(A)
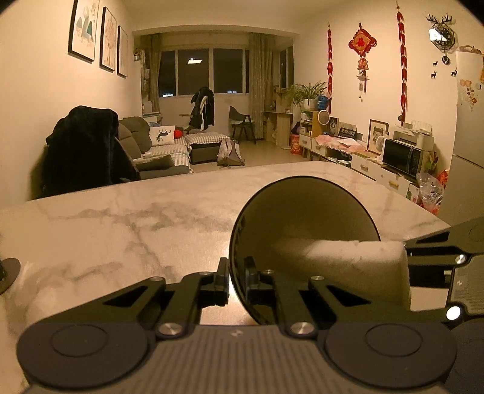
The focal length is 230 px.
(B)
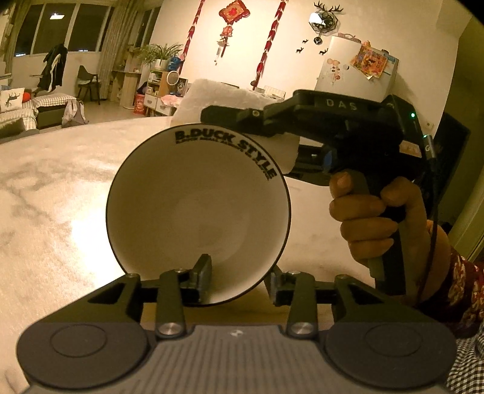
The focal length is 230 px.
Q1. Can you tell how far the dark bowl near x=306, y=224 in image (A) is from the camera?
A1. 0.17 metres.

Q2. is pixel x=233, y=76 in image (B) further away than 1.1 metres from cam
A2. Yep.

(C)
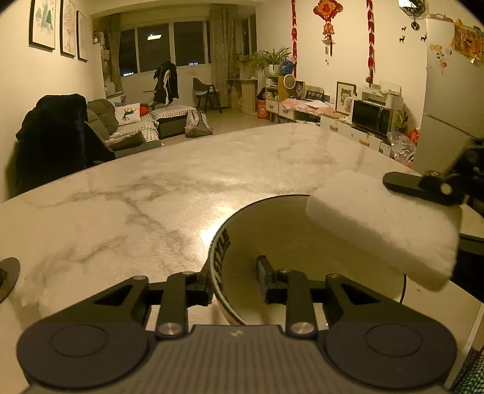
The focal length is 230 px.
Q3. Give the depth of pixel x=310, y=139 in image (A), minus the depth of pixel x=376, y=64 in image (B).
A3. 1.46 metres.

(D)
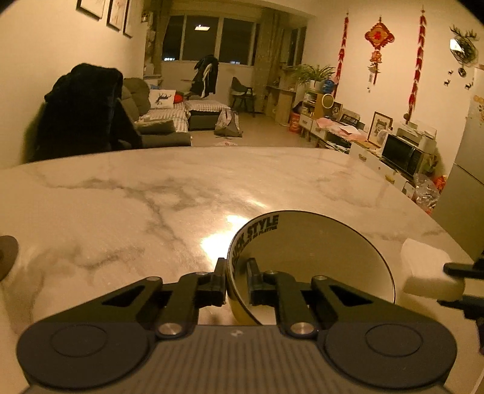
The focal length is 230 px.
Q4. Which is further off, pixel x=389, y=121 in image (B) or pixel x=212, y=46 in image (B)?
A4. Pixel x=212, y=46 in image (B).

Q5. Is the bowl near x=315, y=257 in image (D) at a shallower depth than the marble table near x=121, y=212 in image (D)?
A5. Yep.

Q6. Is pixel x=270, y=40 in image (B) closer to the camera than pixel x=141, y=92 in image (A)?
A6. Yep.

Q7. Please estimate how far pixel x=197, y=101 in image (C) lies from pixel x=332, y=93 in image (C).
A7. 2.82 metres.

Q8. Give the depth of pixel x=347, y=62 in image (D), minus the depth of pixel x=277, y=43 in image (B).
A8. 0.35 metres.

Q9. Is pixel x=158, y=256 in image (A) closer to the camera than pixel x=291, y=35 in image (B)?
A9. Yep.

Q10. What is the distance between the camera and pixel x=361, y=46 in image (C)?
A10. 1.89 metres.

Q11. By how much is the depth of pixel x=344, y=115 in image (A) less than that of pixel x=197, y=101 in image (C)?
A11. 1.52 metres.

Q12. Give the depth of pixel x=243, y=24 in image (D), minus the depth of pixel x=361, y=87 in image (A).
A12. 1.22 metres.

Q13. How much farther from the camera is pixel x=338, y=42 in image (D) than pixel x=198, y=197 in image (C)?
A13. 2.28 metres.

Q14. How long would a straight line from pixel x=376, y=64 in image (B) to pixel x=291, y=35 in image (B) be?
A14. 1.09 metres.

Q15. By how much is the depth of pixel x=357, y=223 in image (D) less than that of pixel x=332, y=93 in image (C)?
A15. 2.30 metres.

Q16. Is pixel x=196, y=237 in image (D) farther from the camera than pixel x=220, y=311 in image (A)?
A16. Yep.

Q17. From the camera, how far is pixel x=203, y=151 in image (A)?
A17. 3.09 metres.

